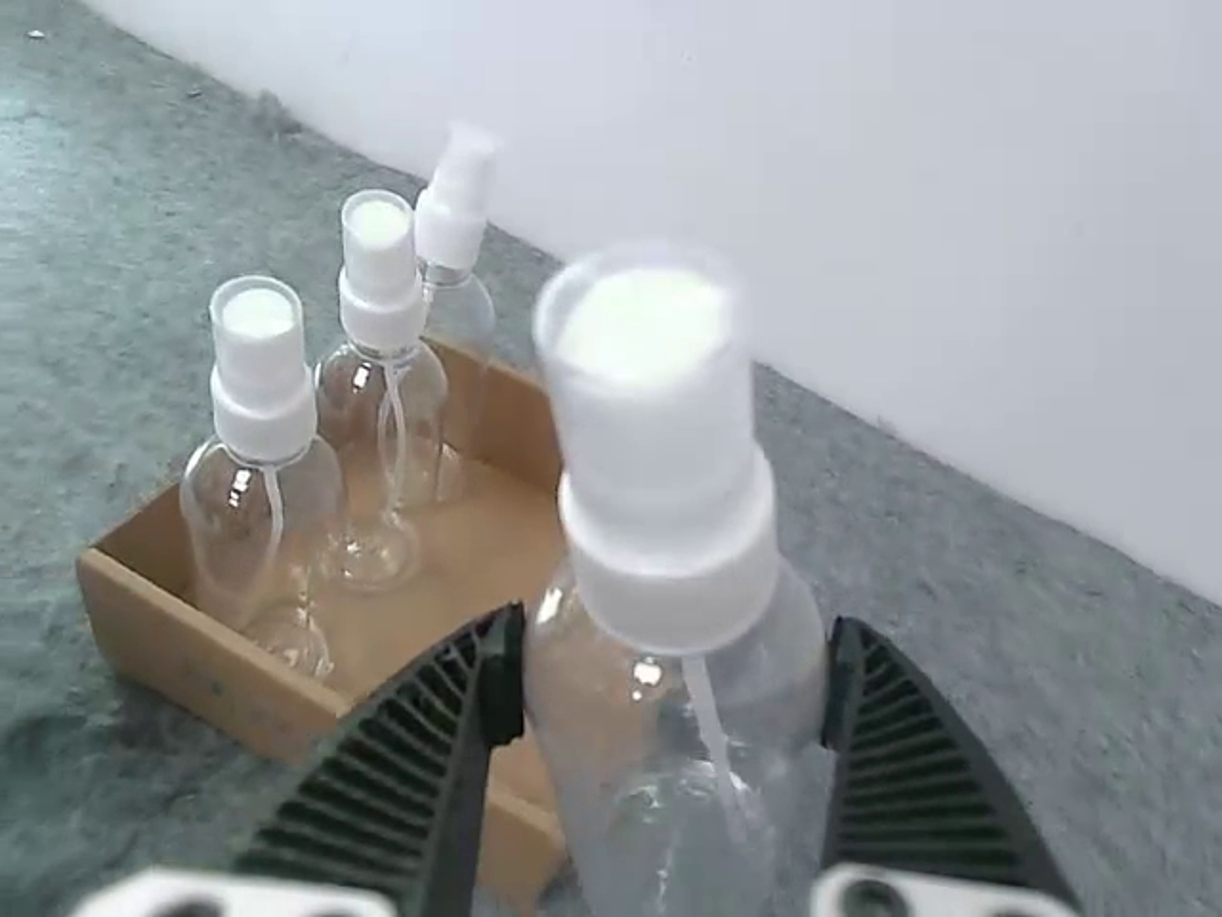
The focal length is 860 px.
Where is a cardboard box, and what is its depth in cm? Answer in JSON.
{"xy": [493, 545], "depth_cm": 34.8}
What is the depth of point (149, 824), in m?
0.245
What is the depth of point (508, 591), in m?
0.334
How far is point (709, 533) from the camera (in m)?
0.091
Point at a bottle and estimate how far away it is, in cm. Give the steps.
Position in the image: (260, 495)
Edge pixels: (184, 477), (340, 477)
Size in pixels = 340 - 184 = 156 px
Actual size ~ 3.9 cm
Depth = focal length * actual size / size in pixels = 860 * 3.9 / 156 = 21.5 cm
